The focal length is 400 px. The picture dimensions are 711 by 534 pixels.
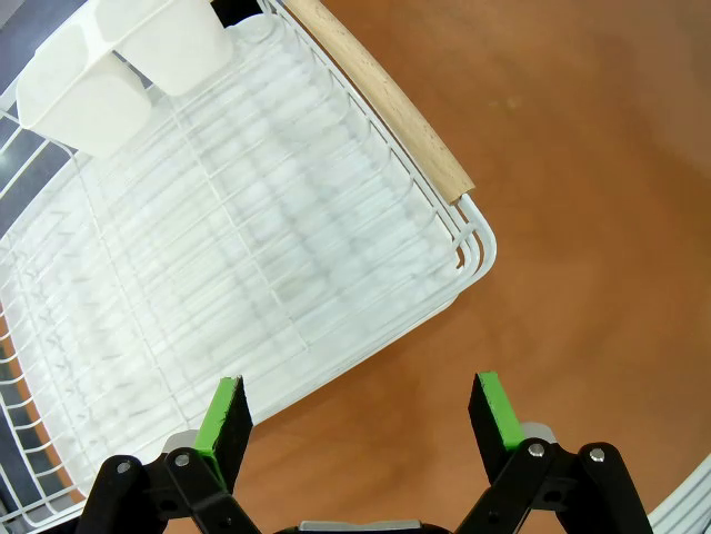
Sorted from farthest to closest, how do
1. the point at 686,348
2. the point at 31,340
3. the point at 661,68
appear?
1. the point at 31,340
2. the point at 661,68
3. the point at 686,348

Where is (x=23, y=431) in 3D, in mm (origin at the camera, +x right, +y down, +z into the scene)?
(-378, 180, 320)

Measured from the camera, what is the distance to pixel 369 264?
301mm

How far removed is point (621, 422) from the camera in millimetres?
261

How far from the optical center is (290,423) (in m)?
0.29

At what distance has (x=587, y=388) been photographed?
0.882 feet

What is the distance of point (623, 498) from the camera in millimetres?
69

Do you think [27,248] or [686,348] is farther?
[27,248]

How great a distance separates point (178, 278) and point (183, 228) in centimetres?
4.3

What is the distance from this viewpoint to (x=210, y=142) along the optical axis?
33.0cm

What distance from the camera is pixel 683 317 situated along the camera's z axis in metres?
0.26

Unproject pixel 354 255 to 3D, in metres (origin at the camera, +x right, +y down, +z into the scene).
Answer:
(0.000, -0.013, 0.303)

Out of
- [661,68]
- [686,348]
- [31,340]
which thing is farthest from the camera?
[31,340]

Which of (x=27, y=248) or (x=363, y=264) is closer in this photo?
(x=363, y=264)

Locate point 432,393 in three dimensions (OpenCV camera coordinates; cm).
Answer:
(5.7, 8.8, 28.4)

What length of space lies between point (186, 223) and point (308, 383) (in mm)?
169

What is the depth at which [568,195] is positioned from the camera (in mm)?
287

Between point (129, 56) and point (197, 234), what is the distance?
6.21 inches

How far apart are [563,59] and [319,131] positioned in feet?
0.78

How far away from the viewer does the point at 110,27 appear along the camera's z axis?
0.20 m

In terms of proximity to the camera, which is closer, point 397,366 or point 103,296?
point 397,366

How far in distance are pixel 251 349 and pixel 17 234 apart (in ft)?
1.09

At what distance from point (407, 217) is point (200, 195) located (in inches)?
6.91
